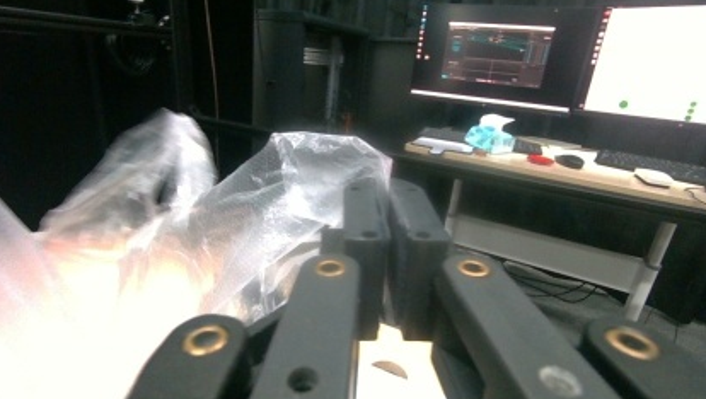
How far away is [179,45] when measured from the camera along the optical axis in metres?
1.36

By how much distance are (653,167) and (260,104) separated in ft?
4.57

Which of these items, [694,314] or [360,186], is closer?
[360,186]

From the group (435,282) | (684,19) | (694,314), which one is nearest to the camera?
(435,282)

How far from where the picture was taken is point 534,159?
1158mm

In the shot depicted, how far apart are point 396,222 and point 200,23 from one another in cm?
157.6

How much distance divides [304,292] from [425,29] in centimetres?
163.3

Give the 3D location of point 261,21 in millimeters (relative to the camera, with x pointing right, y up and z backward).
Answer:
(-367, 717, -1482)

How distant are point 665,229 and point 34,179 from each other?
6.960ft

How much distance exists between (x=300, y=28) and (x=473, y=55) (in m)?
0.70

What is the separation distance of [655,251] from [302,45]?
155.9 cm

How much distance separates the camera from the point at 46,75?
1.14 metres

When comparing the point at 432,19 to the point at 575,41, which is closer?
the point at 575,41

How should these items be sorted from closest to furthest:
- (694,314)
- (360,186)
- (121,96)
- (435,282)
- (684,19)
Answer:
(435,282), (360,186), (684,19), (121,96), (694,314)

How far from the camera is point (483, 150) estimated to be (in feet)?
3.97

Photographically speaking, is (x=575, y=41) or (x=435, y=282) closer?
(x=435, y=282)

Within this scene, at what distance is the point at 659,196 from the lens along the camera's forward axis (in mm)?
932

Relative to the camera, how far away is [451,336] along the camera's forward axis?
0.07 meters

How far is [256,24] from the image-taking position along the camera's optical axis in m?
1.39

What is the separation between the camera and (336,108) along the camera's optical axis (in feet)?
7.12

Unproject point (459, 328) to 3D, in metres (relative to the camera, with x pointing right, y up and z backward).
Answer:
(0.018, -0.022, -0.063)

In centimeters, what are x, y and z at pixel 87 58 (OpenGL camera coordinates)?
(-90.5, 48.1, -124.9)

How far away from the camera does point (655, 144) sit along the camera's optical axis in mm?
1295
